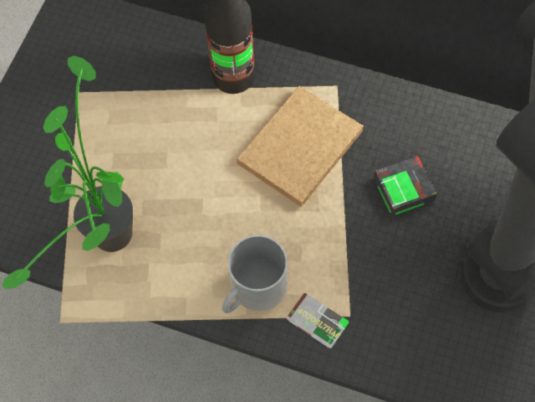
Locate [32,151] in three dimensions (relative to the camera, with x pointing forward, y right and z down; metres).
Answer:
(1.588, -0.409, -0.087)

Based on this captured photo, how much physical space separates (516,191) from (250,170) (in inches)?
22.07

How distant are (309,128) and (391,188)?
7.04 inches

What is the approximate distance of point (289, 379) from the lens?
2.056m

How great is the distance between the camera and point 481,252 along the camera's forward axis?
1367 mm

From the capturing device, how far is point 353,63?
74.21 inches

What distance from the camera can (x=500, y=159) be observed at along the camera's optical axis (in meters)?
1.563

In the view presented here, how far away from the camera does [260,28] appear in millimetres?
1888

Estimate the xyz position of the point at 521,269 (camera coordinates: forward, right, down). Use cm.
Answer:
(133.3, 37.1, 10.0)

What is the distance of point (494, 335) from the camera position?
56.51 inches

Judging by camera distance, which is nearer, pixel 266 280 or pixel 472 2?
pixel 266 280

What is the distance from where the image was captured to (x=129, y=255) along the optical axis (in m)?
1.502

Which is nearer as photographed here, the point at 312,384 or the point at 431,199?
the point at 431,199

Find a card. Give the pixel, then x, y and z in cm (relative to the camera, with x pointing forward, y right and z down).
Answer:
[317,320], at (145.0, 7.9, 18.9)

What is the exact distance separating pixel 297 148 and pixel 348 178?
101mm

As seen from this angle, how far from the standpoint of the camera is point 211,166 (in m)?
1.568

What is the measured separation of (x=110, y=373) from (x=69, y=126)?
2.288ft
